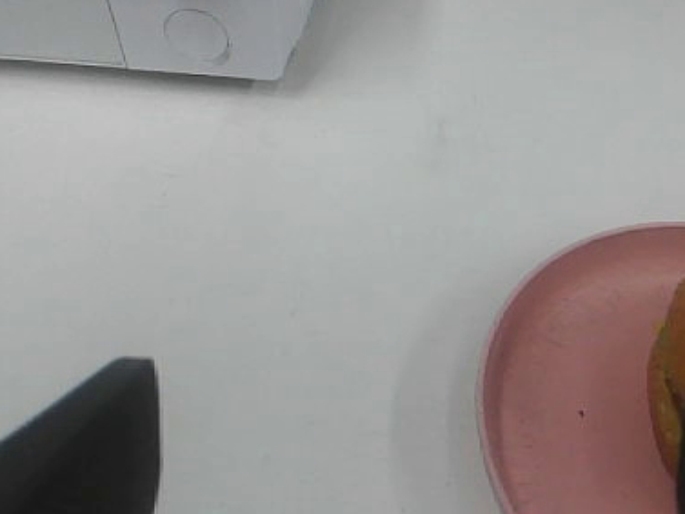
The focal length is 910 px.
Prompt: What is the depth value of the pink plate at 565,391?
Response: 395 mm.

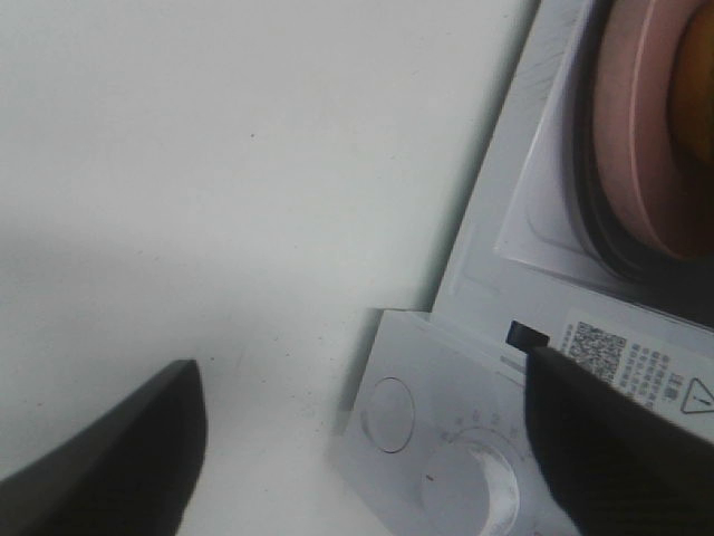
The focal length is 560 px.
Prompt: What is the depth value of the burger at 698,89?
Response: 303 mm.

